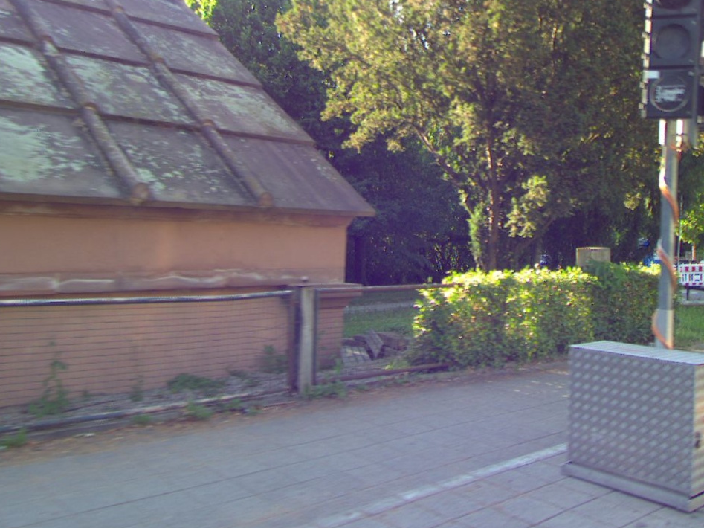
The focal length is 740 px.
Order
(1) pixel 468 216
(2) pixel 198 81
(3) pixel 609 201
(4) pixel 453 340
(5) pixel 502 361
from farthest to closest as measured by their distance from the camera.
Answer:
(3) pixel 609 201 → (1) pixel 468 216 → (2) pixel 198 81 → (5) pixel 502 361 → (4) pixel 453 340

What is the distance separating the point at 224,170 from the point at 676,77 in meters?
4.45

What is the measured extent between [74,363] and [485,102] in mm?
5807

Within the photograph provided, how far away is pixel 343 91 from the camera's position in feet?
39.0

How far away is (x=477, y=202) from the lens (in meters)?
10.6

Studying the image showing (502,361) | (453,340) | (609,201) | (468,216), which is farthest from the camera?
(609,201)

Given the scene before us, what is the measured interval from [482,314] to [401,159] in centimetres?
1814

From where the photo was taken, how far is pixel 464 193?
10752mm

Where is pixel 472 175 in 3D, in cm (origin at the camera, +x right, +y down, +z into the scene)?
(179, -125, 1089)

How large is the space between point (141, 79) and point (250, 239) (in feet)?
7.62

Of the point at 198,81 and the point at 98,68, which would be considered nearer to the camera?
the point at 98,68

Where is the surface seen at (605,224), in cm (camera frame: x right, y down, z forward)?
(598, -89, 1725)

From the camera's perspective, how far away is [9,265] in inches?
231

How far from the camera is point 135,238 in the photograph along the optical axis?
6573 millimetres

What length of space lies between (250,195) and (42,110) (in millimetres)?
2006

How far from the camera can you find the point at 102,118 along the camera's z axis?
704 centimetres

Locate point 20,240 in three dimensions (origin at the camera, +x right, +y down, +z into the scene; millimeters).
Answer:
(-2638, -184, 5927)

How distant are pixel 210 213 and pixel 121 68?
92.7 inches

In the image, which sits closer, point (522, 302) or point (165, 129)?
point (165, 129)

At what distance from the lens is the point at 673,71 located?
164 inches

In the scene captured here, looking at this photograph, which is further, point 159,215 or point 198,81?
point 198,81

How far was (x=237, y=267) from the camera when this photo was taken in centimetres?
732

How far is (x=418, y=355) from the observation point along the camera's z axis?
7604mm
